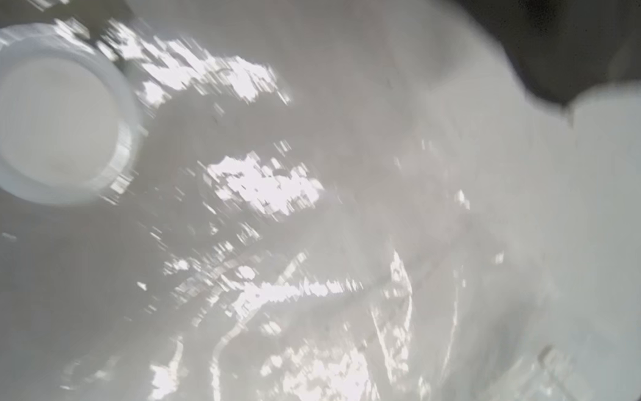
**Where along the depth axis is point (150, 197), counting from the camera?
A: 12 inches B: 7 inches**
B

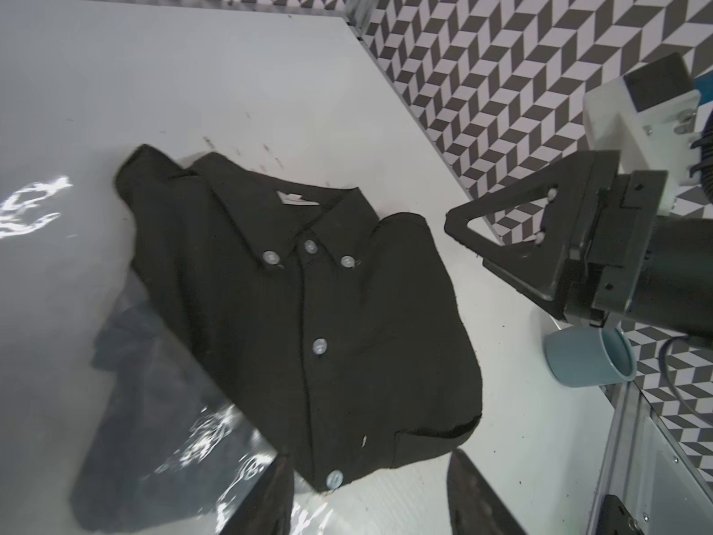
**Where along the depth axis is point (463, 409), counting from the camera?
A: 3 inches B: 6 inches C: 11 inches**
C

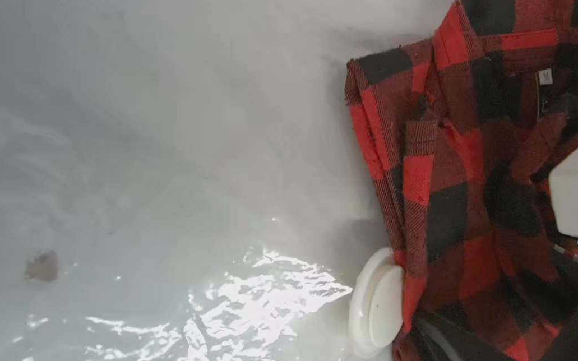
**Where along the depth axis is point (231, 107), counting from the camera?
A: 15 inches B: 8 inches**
B

